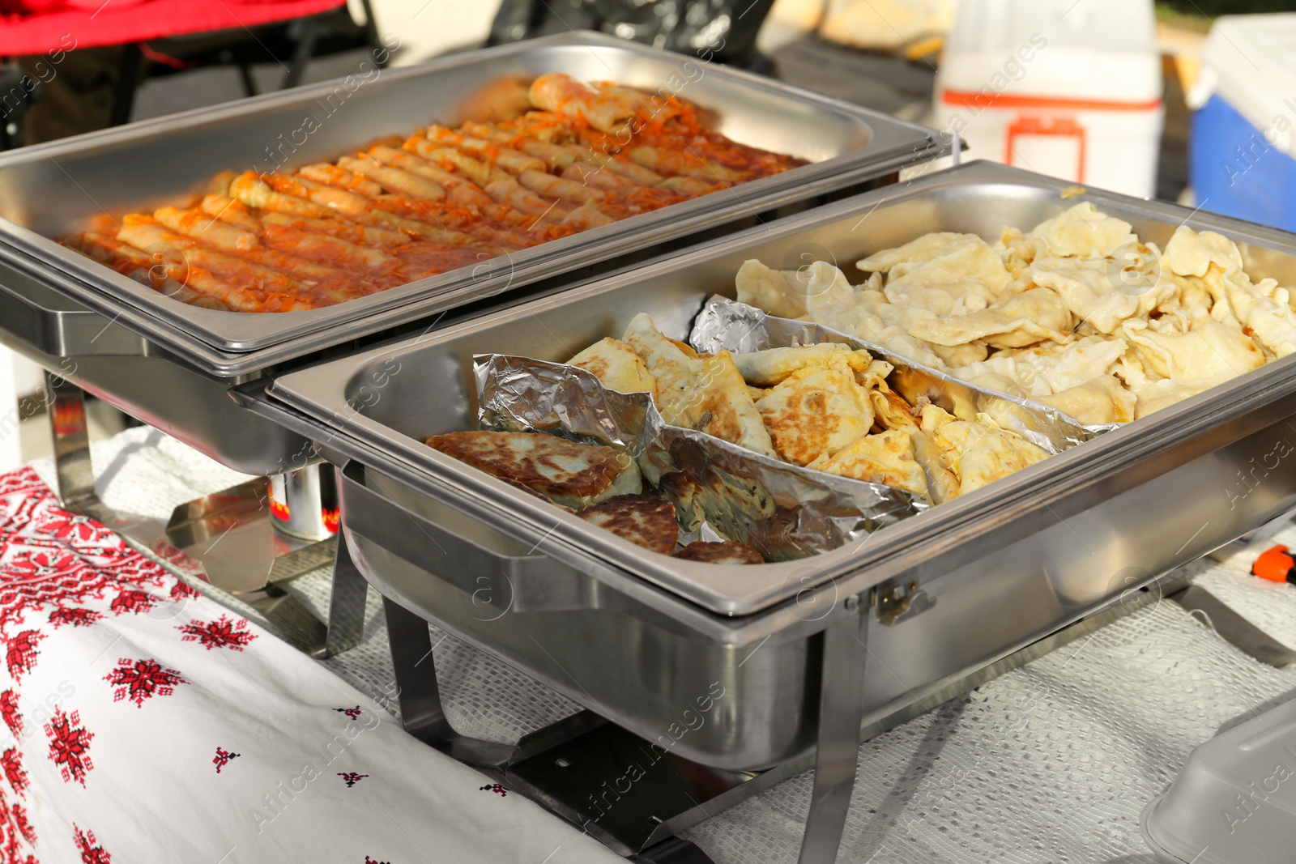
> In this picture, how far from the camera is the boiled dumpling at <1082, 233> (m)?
About 1.022 m.
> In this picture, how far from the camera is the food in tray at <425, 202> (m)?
About 1.147 m.
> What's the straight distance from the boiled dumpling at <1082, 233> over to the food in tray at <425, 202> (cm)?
About 38.8 cm.
